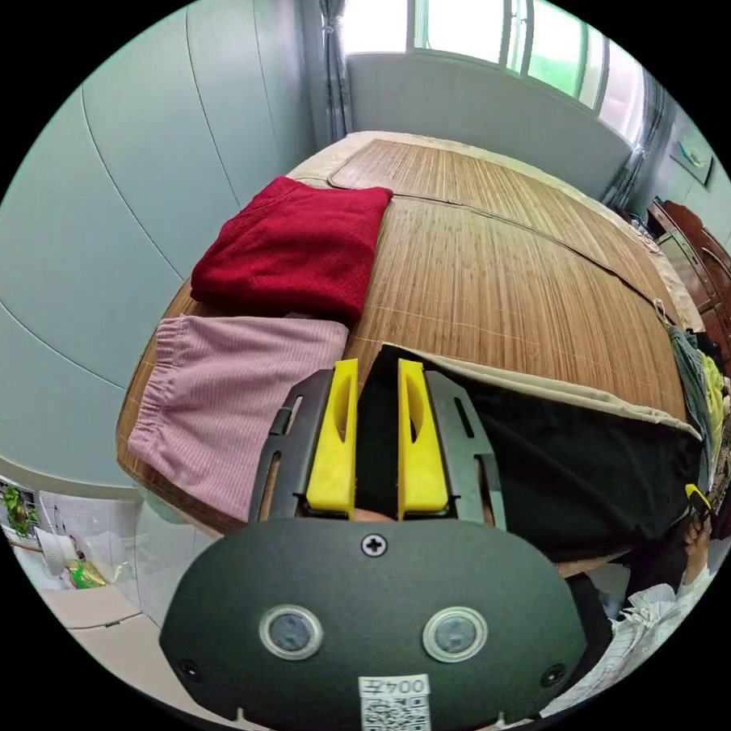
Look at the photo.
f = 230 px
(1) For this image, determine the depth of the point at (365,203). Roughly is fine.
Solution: ~0.43 meters
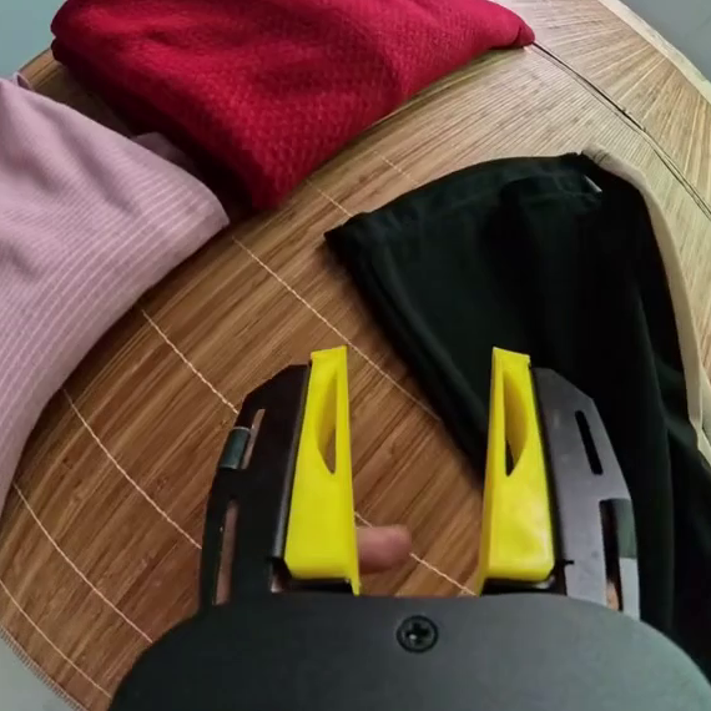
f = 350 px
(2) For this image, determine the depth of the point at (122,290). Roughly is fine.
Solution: ~0.17 meters
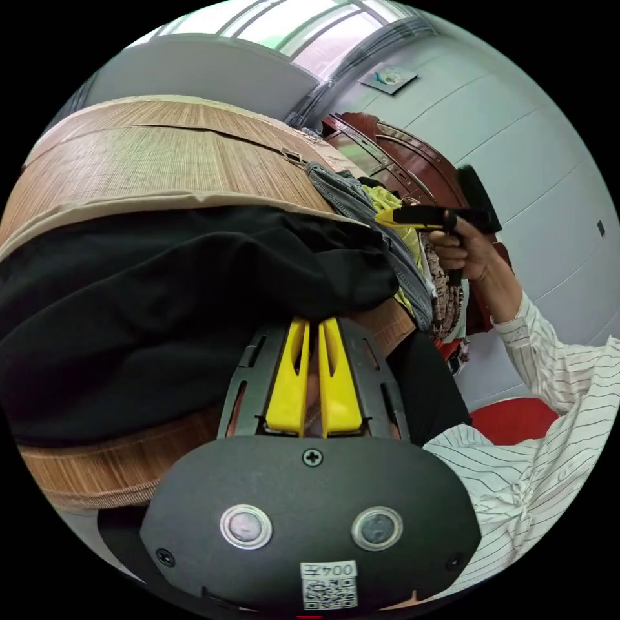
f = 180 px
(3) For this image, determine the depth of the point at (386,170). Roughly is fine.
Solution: ~1.09 meters
